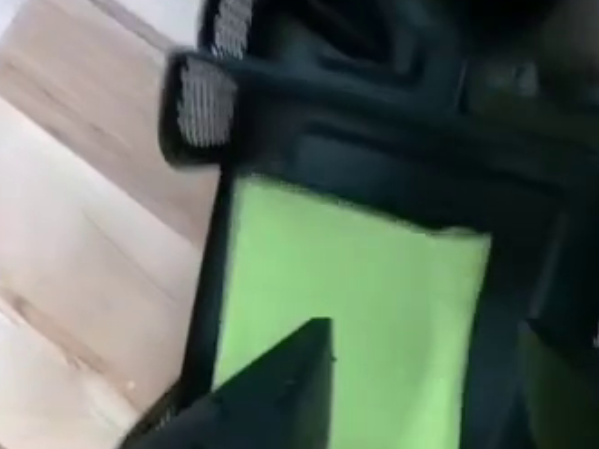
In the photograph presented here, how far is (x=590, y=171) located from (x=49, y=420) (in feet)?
0.55

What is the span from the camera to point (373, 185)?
152 millimetres

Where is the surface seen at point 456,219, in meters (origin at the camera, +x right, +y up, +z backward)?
(0.041, 0.001, -0.147)

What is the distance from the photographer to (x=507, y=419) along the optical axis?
0.507 feet

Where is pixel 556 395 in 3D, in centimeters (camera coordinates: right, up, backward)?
(3.8, -2.6, -8.3)

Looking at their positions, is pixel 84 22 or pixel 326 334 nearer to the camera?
pixel 326 334

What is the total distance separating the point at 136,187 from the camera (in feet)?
0.55

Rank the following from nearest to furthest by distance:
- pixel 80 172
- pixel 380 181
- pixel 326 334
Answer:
pixel 326 334 → pixel 380 181 → pixel 80 172

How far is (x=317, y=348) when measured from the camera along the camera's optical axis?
0.09 meters

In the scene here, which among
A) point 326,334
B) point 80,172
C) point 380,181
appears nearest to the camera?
point 326,334

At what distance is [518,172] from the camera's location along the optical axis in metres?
0.14

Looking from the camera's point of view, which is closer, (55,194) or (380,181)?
(380,181)

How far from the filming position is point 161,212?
168 mm

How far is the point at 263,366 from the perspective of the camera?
84 mm

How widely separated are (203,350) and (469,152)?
91 millimetres

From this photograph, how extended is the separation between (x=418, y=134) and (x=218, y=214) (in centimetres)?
5.7

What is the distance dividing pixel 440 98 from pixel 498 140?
0.02m

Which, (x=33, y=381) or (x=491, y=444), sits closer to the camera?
(x=491, y=444)

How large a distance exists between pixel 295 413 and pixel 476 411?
97 millimetres

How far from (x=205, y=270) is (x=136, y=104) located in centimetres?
4.8

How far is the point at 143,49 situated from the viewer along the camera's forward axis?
0.536 ft

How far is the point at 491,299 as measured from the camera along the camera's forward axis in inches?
5.83

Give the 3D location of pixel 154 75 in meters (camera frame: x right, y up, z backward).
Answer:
(-0.038, 0.040, -0.164)
